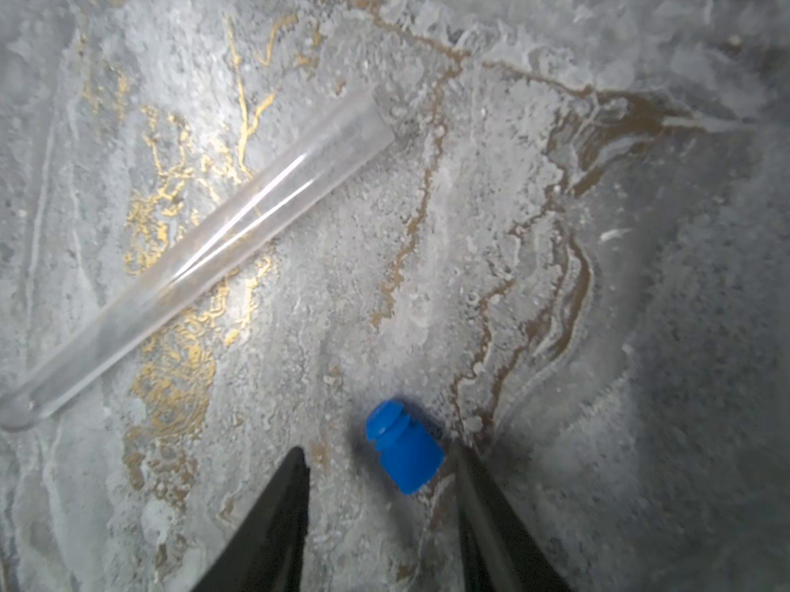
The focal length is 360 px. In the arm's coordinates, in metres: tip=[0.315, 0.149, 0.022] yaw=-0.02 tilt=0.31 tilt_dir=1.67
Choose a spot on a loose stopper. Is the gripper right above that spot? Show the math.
Loose stopper: at (405, 448)
Spot straight below the gripper: (389, 457)
Error right in the image ≈ 0.005 m
Error up in the image ≈ 0.003 m
Image right, in the arm's axes = (cos(yaw), sin(yaw)) = (cos(-0.02), sin(-0.02)) = (1.000, -0.020)
Image up, in the arm's axes = (-sin(yaw), cos(yaw)) = (0.020, 1.000)
Move = error right × image right + error up × image up = 0.005 × (1.000, -0.020) + 0.003 × (0.020, 1.000) = (0.005, 0.003) m
Target = tip + move = (0.315, 0.149) + (0.005, 0.003) = (0.320, 0.152) m
Distance to move = √(0.005² + 0.003²) = 0.006 m
Lined up (within 0.02 m)? 0.006 < 0.02, so yes
